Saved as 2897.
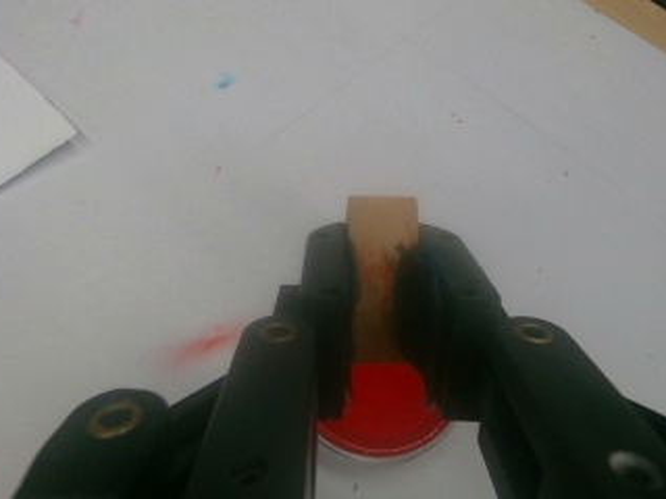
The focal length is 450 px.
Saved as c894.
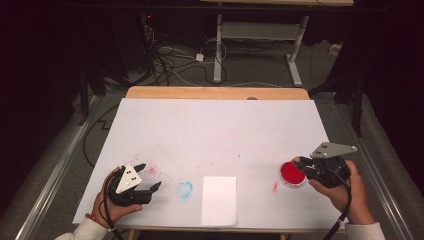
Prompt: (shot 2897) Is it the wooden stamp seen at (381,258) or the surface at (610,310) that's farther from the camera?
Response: the surface at (610,310)

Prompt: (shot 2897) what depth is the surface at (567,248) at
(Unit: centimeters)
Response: about 24 centimetres

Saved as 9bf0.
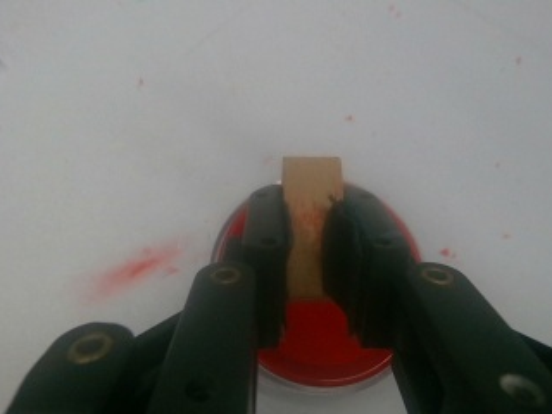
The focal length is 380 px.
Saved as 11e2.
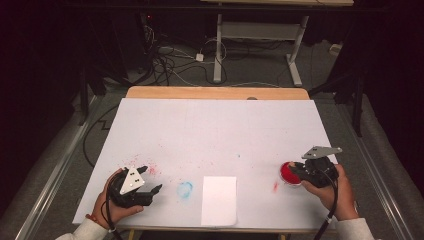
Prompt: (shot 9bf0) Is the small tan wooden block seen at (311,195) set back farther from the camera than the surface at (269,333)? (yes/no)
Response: yes

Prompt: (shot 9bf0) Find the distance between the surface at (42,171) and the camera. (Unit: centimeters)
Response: about 16 centimetres

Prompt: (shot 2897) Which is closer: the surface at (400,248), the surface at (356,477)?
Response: the surface at (400,248)

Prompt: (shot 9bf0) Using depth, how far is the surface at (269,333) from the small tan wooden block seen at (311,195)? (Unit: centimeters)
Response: about 4 centimetres

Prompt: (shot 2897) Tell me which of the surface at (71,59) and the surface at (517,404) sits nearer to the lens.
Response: the surface at (517,404)

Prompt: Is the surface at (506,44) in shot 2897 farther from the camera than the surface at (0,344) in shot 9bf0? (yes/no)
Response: yes

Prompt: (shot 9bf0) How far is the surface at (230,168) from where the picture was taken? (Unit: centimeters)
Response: about 17 centimetres

